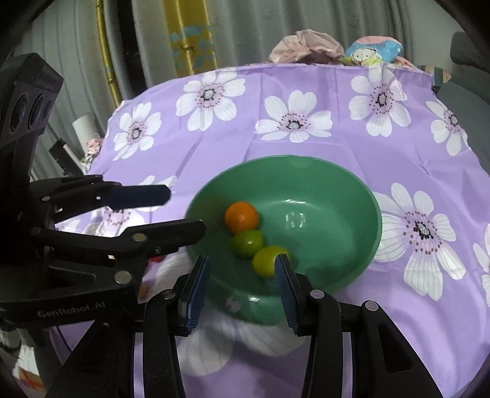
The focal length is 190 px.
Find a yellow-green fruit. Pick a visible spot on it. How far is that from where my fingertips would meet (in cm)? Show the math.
Where the fingertips would meet: at (245, 262), depth: about 12.9 cm
Yellow-green fruit: at (262, 261), depth: about 18.9 cm
Ahead = object depth - fingertip depth = 18.9 - 12.9 = 6.0 cm
Right of the fingertips: about 1.8 cm
Down from the fingertips: about 1.7 cm
Total distance = sqrt(ahead^2 + right^2 + down^2) = sqrt(6.0^2 + 1.8^2 + 1.7^2) = 6.5 cm
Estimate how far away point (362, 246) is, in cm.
16.6
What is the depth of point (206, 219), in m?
0.224
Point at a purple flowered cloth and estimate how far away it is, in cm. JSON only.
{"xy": [378, 122], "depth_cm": 42.8}
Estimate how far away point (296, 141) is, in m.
0.441
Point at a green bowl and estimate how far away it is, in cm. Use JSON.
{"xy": [315, 209], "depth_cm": 25.3}
